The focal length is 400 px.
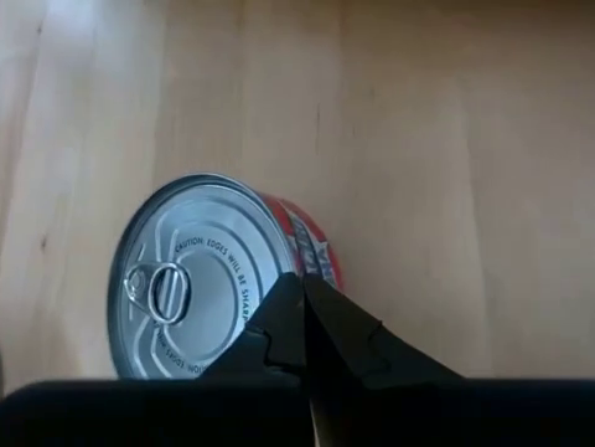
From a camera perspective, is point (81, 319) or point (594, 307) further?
point (81, 319)

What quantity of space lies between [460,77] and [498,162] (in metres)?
0.039

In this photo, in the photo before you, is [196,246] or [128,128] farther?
[128,128]

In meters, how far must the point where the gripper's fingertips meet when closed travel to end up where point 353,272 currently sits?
0.055

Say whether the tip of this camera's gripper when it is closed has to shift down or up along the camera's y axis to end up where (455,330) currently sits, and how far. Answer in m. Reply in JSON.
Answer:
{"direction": "down", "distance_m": 0.019}

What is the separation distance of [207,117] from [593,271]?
0.547ft

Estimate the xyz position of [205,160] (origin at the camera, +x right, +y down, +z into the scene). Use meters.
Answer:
(-0.045, -0.030, 0.189)

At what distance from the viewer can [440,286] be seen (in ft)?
0.497

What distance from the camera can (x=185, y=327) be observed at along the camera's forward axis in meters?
0.119

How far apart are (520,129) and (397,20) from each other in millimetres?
72

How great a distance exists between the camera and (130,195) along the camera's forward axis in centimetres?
19.5

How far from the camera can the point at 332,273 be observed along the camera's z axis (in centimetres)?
13.6

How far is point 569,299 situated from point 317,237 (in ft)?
0.284

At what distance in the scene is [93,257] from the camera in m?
0.191

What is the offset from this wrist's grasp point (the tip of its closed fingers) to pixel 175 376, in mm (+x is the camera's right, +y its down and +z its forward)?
(-37, 27, 7)

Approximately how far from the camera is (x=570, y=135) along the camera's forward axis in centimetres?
15.4

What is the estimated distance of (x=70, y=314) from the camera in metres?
0.187

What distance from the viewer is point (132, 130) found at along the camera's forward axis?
205mm

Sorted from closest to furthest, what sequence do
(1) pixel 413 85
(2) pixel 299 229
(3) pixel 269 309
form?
1. (3) pixel 269 309
2. (2) pixel 299 229
3. (1) pixel 413 85

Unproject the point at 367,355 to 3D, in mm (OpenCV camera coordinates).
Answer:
(11, 21, 65)

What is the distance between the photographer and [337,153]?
0.571 ft

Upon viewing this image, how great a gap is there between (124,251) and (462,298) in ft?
0.396

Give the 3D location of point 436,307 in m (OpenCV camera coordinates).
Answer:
(0.050, 0.030, 0.150)

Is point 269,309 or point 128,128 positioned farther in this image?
point 128,128

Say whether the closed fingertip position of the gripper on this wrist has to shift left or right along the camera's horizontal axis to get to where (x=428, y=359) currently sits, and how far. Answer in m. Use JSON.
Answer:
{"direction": "right", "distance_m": 0.020}

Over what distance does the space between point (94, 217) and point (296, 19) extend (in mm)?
142

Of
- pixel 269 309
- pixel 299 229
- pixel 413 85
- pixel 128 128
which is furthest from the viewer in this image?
pixel 128 128
